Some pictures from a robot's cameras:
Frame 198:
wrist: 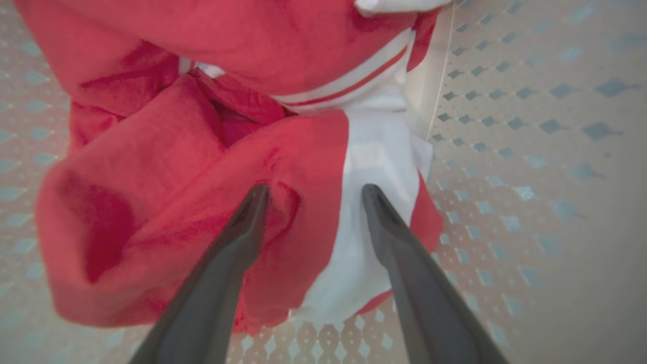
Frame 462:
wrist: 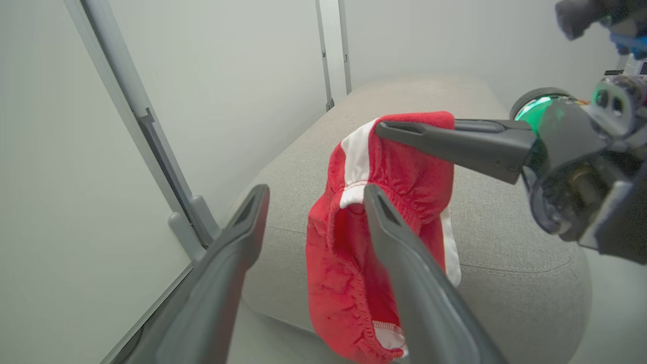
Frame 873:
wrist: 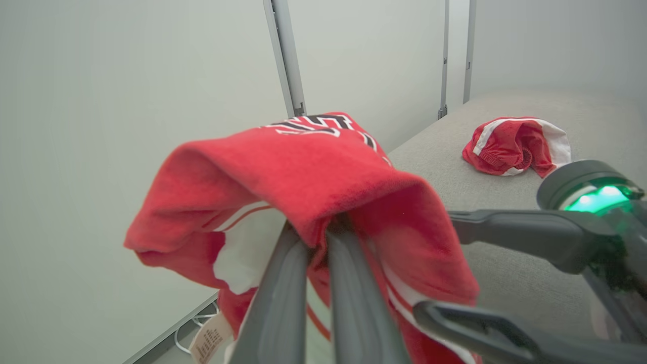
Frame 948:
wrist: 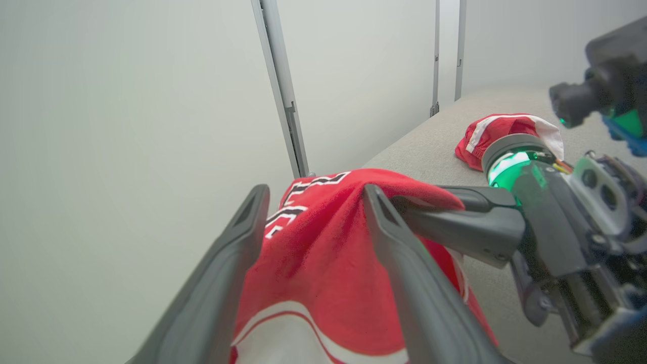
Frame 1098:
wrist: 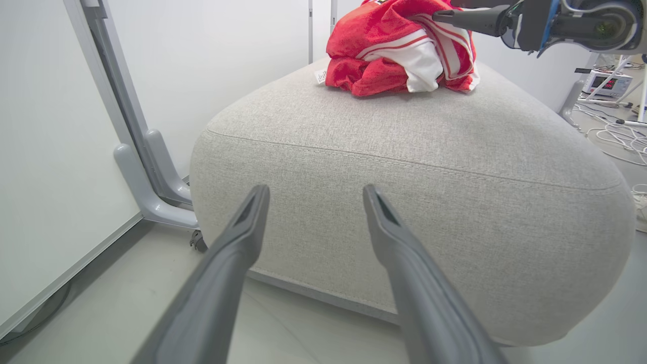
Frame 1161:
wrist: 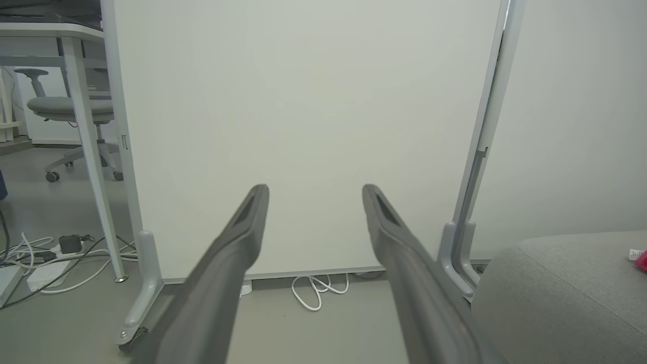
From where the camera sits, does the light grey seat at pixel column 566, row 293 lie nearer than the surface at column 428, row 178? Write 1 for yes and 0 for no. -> 1
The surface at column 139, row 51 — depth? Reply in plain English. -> The photo places the surface at column 139, row 51 at a depth of 55.1 centimeters.
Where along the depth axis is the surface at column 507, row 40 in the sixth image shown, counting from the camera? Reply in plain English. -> The depth of the surface at column 507, row 40 in the sixth image shown is 67.5 centimeters.
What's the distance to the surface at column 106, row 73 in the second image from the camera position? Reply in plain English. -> The photo places the surface at column 106, row 73 in the second image at a depth of 47.5 centimeters.
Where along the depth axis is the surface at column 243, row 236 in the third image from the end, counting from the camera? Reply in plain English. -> The depth of the surface at column 243, row 236 in the third image from the end is 8.0 centimeters.
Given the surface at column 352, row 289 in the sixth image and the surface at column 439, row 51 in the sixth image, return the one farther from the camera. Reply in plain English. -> Of the pair the surface at column 352, row 289 in the sixth image and the surface at column 439, row 51 in the sixth image, the one farther out is the surface at column 352, row 289 in the sixth image.
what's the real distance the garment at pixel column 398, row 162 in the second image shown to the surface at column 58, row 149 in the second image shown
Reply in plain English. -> The 3D distance between the garment at pixel column 398, row 162 in the second image shown and the surface at column 58, row 149 in the second image shown comes to 58.0 centimeters.
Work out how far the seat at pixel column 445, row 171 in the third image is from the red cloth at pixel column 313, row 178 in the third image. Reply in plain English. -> The Euclidean distance from the seat at pixel column 445, row 171 in the third image to the red cloth at pixel column 313, row 178 in the third image measures 52.4 centimeters.
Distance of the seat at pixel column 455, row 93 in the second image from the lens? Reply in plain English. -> In camera coordinates, the seat at pixel column 455, row 93 in the second image has a depth of 74.1 centimeters.
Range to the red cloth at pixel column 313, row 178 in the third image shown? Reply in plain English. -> The depth of the red cloth at pixel column 313, row 178 in the third image shown is 7.6 centimeters.
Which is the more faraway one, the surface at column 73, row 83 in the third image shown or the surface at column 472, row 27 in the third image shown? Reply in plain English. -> Of the surface at column 73, row 83 in the third image shown and the surface at column 472, row 27 in the third image shown, the camera is farther from the surface at column 472, row 27 in the third image shown.
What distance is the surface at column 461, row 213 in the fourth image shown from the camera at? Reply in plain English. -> The surface at column 461, row 213 in the fourth image shown sits 11.8 centimeters from the camera.
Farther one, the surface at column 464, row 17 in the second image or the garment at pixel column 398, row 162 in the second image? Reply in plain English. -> Depth comparison of the surface at column 464, row 17 in the second image and the garment at pixel column 398, row 162 in the second image: the farther is the surface at column 464, row 17 in the second image.
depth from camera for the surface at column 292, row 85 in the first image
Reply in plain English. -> Seen from the camera, the surface at column 292, row 85 in the first image lies at a depth of 11.1 centimeters.
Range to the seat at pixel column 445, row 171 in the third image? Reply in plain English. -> Relative to the camera, the seat at pixel column 445, row 171 in the third image sits at a depth of 52.8 centimeters.
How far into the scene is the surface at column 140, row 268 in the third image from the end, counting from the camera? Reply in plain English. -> From the lens, the surface at column 140, row 268 in the third image from the end is about 54.6 centimeters away.
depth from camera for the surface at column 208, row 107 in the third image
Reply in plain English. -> The depth of the surface at column 208, row 107 in the third image is 58.4 centimeters.
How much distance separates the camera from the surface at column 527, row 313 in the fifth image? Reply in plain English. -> From the lens, the surface at column 527, row 313 in the fifth image is about 25.9 centimeters away.
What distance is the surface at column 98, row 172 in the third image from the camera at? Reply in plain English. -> The surface at column 98, row 172 in the third image is at a depth of 46.2 centimeters.
